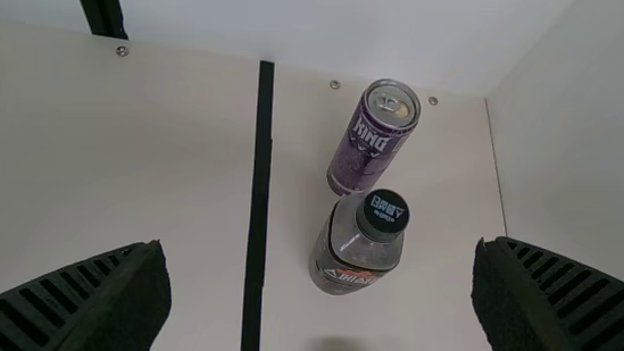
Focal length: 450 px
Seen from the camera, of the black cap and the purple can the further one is the purple can.
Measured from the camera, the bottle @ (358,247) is 14 inches away.
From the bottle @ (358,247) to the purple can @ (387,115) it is 5 inches.
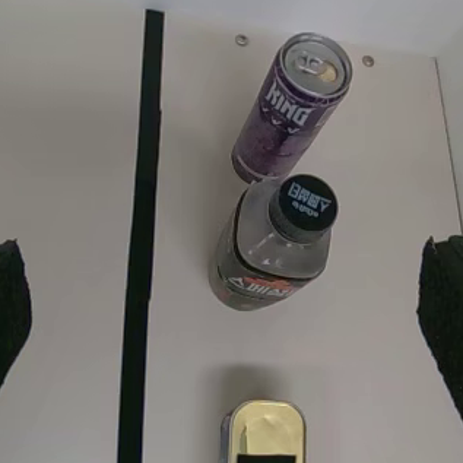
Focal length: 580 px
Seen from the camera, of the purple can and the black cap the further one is the purple can.
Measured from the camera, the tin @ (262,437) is 16 inches away.
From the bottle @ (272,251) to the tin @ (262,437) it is 6 inches.
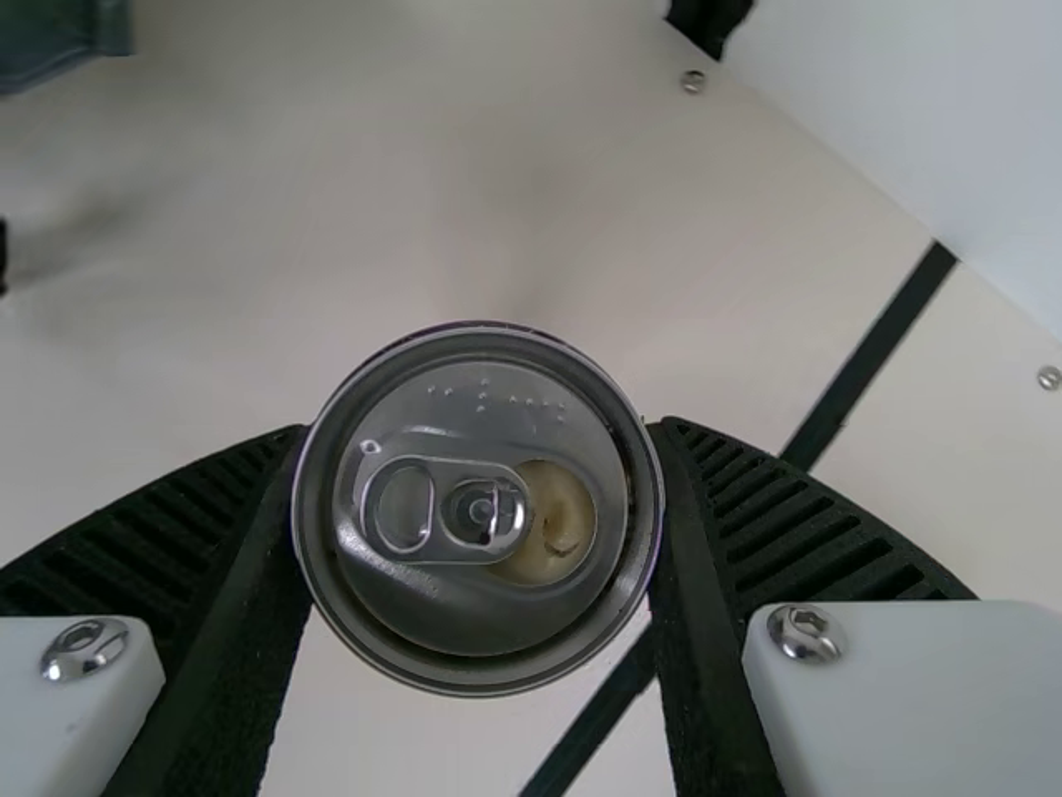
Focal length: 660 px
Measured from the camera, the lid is 4 inches away.
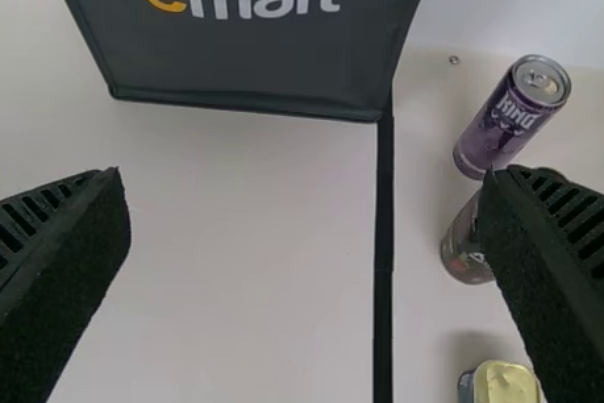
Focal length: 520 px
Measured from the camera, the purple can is 18 inches away.
